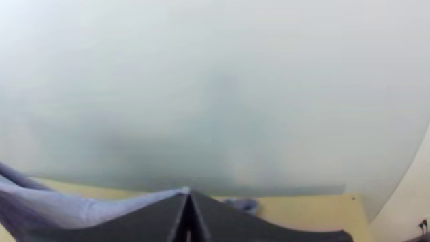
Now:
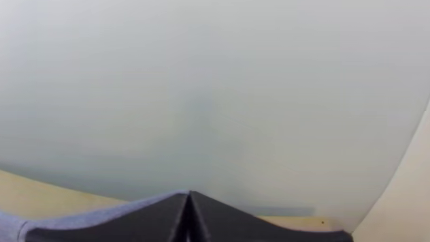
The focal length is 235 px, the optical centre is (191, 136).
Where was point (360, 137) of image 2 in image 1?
[383, 115]
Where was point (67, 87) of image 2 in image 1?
[103, 97]
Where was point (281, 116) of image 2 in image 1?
[307, 104]
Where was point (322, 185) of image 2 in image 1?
[350, 163]
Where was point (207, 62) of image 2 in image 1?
[233, 61]
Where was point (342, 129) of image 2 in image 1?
[365, 110]
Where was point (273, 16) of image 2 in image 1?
[290, 11]
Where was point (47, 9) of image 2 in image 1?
[71, 27]
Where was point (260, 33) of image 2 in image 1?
[279, 28]
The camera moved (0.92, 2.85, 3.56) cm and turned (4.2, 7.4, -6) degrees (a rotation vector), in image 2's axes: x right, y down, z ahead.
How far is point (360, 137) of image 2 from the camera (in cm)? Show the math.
In image 1: (383, 115)
Lens distortion: too large to triangulate
Estimated depth ≈ 46.8 cm
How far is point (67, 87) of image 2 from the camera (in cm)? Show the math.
In image 1: (103, 97)
Lens distortion: too large to triangulate
Estimated depth ≈ 43.7 cm
